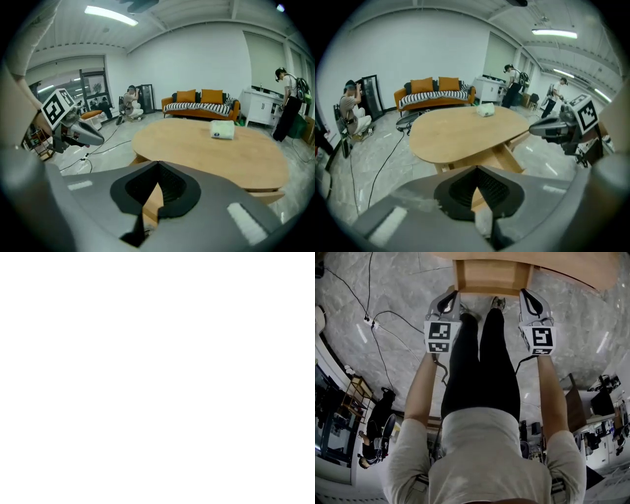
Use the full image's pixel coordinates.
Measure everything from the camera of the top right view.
<question>How far off is the orange sofa seen at <436, 104> from whoever took this picture? (in m)</question>
<answer>1.39</answer>
<question>How far off is the drawer seen at <510, 160> from whoever took this picture? (in m)</question>
<answer>0.37</answer>
<question>How far off is the spot at pixel <512, 87> from whoever took this picture? (in m)</question>
<answer>1.68</answer>
<question>How far off is the spot at pixel <457, 104> from whoever took this picture? (in m)</question>
<answer>1.82</answer>
<question>How far off is the table seen at <463, 133> from whoever took this picture? (in m)</question>
<answer>0.39</answer>
